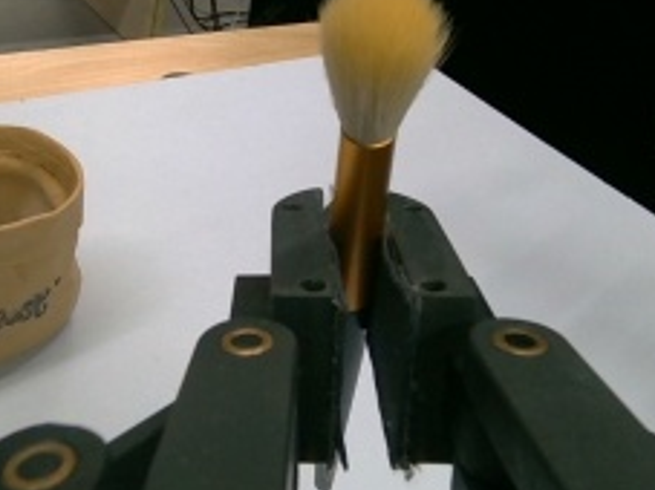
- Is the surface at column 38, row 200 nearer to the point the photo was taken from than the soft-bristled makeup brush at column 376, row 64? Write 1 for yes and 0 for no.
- 0
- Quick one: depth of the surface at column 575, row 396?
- 6.5 centimeters
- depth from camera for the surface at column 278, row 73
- 52.7 centimeters
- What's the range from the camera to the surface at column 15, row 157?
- 25.3 centimeters
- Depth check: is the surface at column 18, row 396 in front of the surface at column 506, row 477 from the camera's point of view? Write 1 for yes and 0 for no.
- 0
